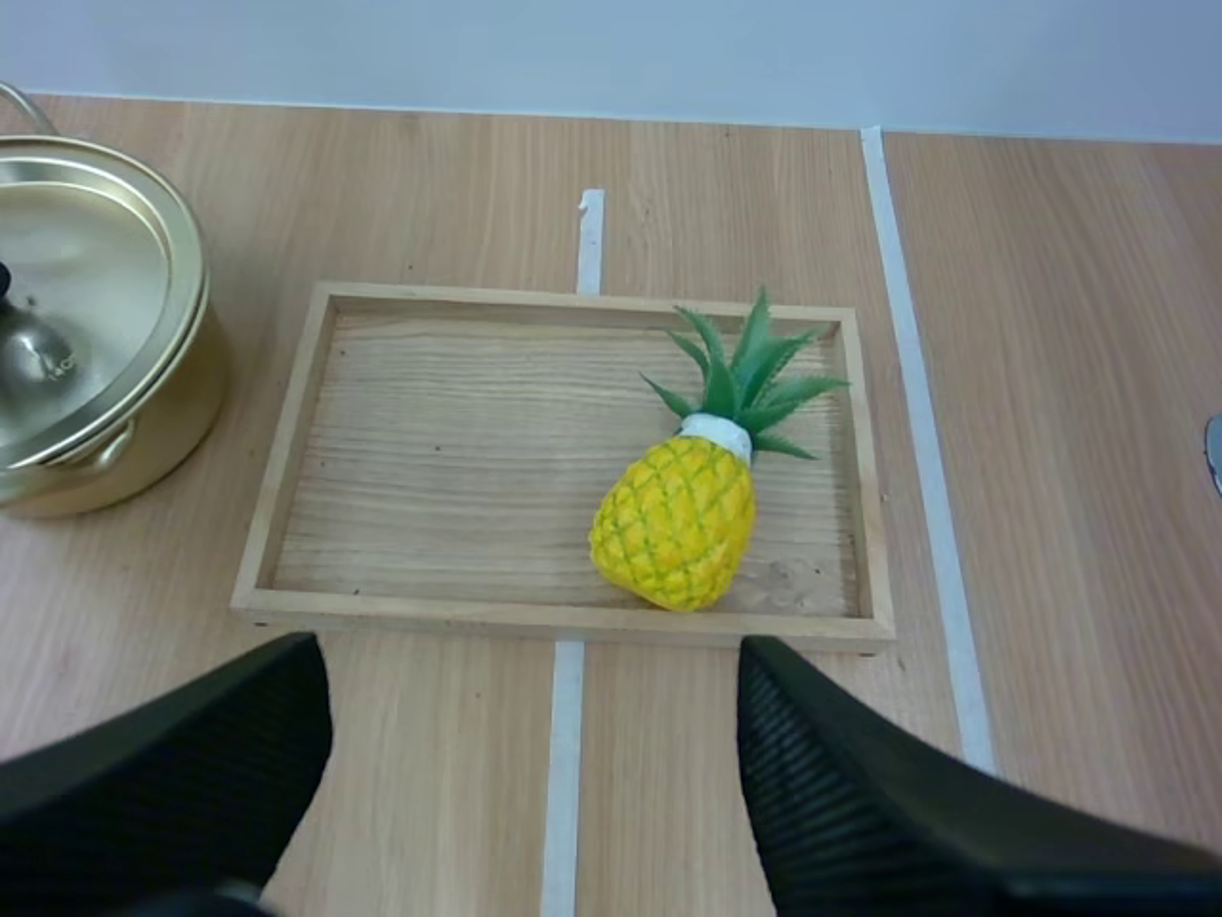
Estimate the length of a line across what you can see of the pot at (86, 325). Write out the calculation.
Physical span ≈ 15.4 cm
Edge pixels: (114, 151), (114, 505)
Span in pixels = 505 - 151 = 354 px
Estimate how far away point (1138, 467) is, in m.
0.352
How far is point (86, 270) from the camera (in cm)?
29.7
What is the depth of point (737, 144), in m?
0.436
